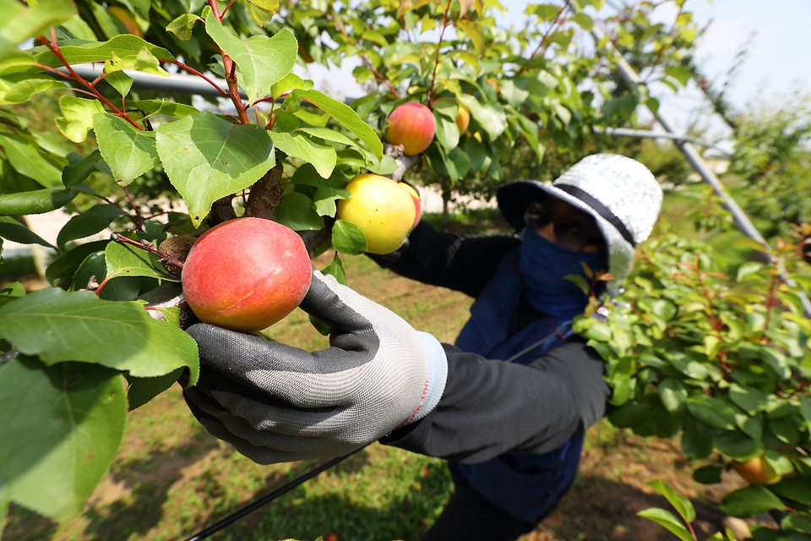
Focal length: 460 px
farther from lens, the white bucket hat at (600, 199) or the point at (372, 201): The white bucket hat at (600, 199)
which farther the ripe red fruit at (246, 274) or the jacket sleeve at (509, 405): The jacket sleeve
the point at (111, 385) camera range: 22 centimeters
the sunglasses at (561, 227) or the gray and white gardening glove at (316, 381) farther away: The sunglasses
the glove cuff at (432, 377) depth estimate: 41 centimeters
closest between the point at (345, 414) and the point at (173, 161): The point at (173, 161)
